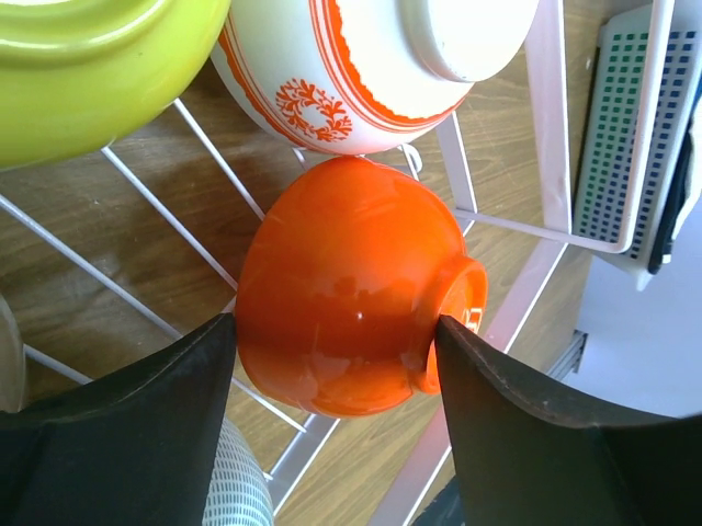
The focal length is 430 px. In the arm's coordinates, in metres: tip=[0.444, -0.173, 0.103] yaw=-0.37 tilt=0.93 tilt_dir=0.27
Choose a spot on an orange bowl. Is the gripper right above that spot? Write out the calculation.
Orange bowl: pixel (357, 263)
Spot straight below the gripper: (335, 322)
Gap right in the image ≈ -0.006 m, ignoring height (the point only appears right of the landing spot because of the viewpoint)
Gap up in the image ≈ 0.028 m
Image right, in the arm's axes = (cos(yaw), sin(yaw)) = (cos(-0.37), sin(-0.37)) = (0.932, -0.362)
Image up, in the arm's axes = (-sin(yaw), cos(yaw)) = (0.362, 0.932)
Move = gap right × image right + gap up × image up = -0.006 × (0.932, -0.362) + 0.028 × (0.362, 0.932) = (0.005, 0.028) m
Goal = tip + move = (0.444, -0.173) + (0.005, 0.028) = (0.449, -0.145) m
Length of the move = √(0.005² + 0.028²) = 0.028 m
Lined up (within 0.02 m)? 0.028 ≥ 0.02, so no
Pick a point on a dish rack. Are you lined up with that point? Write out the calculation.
Dish rack: pixel (544, 41)
Spot straight below the gripper: (335, 322)
Gap right in the image ≈ 0.083 m
Gap up in the image ≈ 0.092 m
Image right, in the arm's axes = (cos(yaw), sin(yaw)) = (cos(-0.37), sin(-0.37)) = (0.932, -0.362)
Image up, in the arm's axes = (-sin(yaw), cos(yaw)) = (0.362, 0.932)
Move = gap right × image right + gap up × image up = 0.083 × (0.932, -0.362) + 0.092 × (0.362, 0.932) = (0.111, 0.056) m
Goal = tip + move = (0.444, -0.173) + (0.111, 0.056) = (0.555, -0.117) m
Length of the move = √(0.111² + 0.056²) = 0.124 m
Lined up (within 0.02 m)? 0.124 ≥ 0.02, so no
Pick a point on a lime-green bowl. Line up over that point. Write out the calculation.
Lime-green bowl: pixel (91, 68)
Spot straight below the gripper: (335, 322)
Gap right in the image ≈ -0.066 m
Gap up in the image ≈ 0.077 m
Image right, in the arm's axes = (cos(yaw), sin(yaw)) = (cos(-0.37), sin(-0.37)) = (0.932, -0.362)
Image up, in the arm's axes = (-sin(yaw), cos(yaw)) = (0.362, 0.932)
Move = gap right × image right + gap up × image up = -0.066 × (0.932, -0.362) + 0.077 × (0.362, 0.932) = (-0.034, 0.096) m
Goal = tip + move = (0.444, -0.173) + (-0.034, 0.096) = (0.410, -0.077) m
Length of the move = √((-0.034)² + 0.096²) = 0.102 m
Lined up before moving (within 0.02 m)? 0.102 ≥ 0.02, so no
